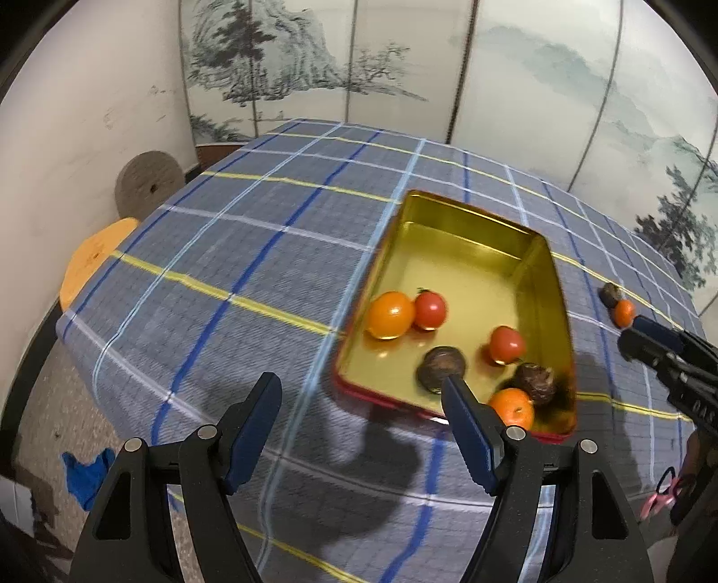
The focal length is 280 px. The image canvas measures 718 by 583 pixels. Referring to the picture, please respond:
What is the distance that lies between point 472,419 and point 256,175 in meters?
0.439

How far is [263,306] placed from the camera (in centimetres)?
23.4

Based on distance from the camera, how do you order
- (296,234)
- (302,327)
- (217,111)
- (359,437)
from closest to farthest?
(359,437) < (302,327) < (296,234) < (217,111)

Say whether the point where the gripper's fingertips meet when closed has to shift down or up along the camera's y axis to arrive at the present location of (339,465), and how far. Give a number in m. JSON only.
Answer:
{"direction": "down", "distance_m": 0.073}

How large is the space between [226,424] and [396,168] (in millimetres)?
451

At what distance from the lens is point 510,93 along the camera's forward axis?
0.589 meters

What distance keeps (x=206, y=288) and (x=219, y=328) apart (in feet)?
0.175

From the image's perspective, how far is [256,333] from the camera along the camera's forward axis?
8.52 inches

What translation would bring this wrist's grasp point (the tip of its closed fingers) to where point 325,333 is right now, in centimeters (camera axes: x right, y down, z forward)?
(-2.8, -1.0, 9.2)

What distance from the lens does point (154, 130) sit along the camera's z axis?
976mm

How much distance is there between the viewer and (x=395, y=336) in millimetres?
209

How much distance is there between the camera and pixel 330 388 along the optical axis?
19.4 cm

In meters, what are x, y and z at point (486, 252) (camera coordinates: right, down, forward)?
(0.153, -0.061, 0.303)

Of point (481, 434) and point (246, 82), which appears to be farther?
point (246, 82)

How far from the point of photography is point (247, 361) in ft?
0.659

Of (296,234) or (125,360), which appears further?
(296,234)

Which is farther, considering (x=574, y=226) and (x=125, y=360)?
(x=574, y=226)

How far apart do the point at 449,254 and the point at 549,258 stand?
0.116 m

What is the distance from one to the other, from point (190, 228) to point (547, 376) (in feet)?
1.365

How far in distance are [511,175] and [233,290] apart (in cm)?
58.4

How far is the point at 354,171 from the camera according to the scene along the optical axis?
0.406 meters

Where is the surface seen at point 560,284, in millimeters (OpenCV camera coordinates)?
(192, -18, 213)

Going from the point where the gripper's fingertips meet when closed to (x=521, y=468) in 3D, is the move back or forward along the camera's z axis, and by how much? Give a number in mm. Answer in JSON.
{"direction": "back", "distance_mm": 76}

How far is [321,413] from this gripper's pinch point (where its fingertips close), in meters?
0.072

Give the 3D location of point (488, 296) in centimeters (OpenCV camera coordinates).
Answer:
(13.3, -0.7, 26.1)

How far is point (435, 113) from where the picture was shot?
0.765m

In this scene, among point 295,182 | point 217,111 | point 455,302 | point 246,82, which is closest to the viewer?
point 455,302
